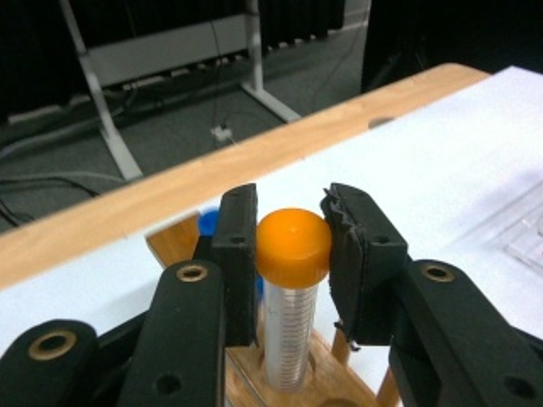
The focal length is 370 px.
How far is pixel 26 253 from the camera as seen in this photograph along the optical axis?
0.34m

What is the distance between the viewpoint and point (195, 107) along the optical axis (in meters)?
1.80

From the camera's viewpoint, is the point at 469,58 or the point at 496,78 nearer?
the point at 496,78

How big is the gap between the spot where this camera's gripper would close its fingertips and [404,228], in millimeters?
236

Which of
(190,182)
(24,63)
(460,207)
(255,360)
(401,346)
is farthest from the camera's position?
(24,63)

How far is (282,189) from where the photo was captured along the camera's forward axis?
0.36 metres

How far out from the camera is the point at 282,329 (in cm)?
10.2

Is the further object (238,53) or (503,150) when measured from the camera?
(238,53)

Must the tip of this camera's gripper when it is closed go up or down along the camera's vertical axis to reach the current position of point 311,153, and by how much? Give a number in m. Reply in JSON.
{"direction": "up", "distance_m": 0.067}

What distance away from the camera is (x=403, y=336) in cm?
7.3

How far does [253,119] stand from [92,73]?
69.0 cm

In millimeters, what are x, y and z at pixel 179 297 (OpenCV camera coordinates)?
(-16, 16, 64)

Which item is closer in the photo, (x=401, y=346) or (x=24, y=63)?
(x=401, y=346)

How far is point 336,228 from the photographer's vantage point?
0.09 m

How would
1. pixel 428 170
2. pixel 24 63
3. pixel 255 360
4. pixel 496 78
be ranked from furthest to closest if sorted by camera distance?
pixel 24 63 → pixel 496 78 → pixel 428 170 → pixel 255 360

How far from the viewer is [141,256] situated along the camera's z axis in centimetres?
30.4

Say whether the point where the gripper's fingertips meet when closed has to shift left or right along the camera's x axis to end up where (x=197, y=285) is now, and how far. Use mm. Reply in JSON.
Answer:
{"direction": "left", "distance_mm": 20}

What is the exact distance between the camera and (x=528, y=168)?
379mm

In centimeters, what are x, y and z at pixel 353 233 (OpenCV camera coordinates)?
(1.7, 0.6, 7.9)

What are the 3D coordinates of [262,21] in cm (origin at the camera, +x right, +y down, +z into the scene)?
(-5.6, -106.3, 213.1)

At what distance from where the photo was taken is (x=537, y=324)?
25.3 centimetres

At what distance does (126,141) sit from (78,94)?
55.8 centimetres

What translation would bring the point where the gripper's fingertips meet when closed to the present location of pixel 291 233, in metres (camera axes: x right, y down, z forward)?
(-0.001, 0.001, -0.023)

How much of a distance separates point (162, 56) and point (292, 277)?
1.68 meters

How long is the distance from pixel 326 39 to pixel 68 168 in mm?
1817

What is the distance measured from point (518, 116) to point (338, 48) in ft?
6.77

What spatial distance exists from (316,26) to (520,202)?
2.31 metres
